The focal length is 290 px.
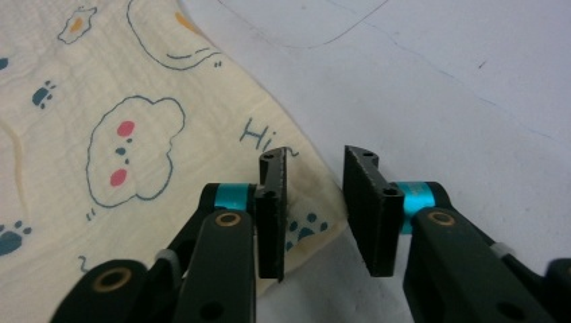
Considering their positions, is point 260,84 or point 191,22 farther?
point 191,22

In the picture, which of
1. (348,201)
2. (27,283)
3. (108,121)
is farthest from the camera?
(108,121)

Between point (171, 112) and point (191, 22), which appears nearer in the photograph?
point (171, 112)

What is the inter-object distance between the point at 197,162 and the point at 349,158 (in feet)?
0.216

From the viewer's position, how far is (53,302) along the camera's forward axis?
11.2 centimetres

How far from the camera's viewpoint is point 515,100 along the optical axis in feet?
0.359

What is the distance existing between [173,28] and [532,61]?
16.5 centimetres

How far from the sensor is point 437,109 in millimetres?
114

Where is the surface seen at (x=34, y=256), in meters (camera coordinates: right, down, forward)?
(-0.105, 0.040, 0.122)

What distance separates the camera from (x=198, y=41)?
0.148 metres

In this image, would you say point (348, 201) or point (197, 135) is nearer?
point (348, 201)

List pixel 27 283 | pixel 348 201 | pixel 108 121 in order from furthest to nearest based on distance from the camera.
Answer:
1. pixel 108 121
2. pixel 27 283
3. pixel 348 201

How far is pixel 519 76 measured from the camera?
11.3 centimetres

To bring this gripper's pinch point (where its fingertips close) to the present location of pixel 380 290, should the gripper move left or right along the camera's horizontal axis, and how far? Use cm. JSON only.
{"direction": "right", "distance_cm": 2.2}

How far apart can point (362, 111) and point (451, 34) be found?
0.053 meters

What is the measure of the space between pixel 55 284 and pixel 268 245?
10.0 centimetres

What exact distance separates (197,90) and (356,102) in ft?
0.239

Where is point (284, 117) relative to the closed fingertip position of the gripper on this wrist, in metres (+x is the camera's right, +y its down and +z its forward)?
(-0.009, -0.025, 0.009)

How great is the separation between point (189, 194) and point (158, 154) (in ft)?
0.100

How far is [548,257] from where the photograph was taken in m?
0.089

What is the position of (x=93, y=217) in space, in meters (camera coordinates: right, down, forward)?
(-0.081, 0.024, 0.123)

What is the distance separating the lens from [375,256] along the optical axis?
74mm

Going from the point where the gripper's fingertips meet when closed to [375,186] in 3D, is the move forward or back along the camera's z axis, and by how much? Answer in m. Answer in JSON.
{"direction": "back", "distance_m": 0.039}

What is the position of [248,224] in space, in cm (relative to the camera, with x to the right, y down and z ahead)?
(-0.8, 1.4, 6.6)

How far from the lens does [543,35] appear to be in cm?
11.8

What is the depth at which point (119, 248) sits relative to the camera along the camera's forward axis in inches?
4.55

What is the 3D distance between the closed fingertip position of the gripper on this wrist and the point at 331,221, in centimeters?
2.7
